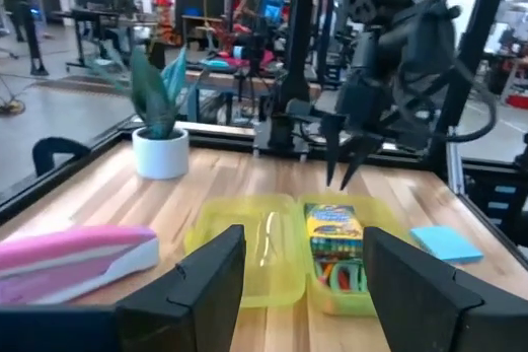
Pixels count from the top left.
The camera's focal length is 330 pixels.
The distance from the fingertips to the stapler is 0.305 m.
